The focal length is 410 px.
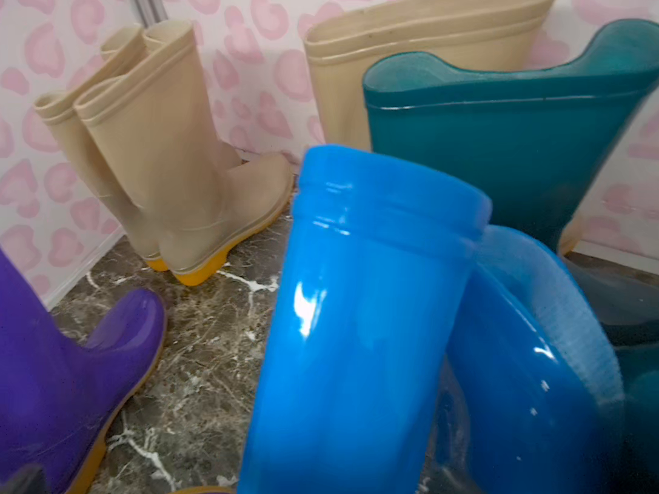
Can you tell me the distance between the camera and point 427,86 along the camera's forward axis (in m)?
0.270

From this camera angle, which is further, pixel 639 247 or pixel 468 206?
pixel 639 247

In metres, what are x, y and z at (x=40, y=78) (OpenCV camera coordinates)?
(-0.398, -0.219, 0.491)

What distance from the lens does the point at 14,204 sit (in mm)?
505

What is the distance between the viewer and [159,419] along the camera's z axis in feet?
1.362

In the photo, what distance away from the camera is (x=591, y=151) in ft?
0.956

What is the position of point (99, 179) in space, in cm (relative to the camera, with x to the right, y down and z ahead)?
(-25.1, -6.9, 40.0)

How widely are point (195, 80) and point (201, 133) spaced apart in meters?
0.054

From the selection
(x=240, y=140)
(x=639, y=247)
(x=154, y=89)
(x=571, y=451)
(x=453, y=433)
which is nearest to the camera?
(x=571, y=451)

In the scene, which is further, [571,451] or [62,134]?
[62,134]

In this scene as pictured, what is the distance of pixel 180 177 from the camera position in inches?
16.67

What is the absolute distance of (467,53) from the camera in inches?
12.75

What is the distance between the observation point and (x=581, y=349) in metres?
0.166

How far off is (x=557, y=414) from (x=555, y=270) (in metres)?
0.049

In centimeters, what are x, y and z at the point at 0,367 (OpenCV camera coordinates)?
(-25.4, 8.8, 26.5)

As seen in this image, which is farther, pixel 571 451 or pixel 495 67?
pixel 495 67

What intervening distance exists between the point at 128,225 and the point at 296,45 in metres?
0.312

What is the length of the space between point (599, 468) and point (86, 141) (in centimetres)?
41.9

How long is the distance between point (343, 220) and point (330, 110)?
0.969 ft

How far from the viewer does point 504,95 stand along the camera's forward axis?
26.7 centimetres

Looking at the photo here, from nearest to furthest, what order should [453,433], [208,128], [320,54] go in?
[453,433], [320,54], [208,128]

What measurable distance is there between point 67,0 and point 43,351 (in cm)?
46.0

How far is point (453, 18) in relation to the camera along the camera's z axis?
31.2cm
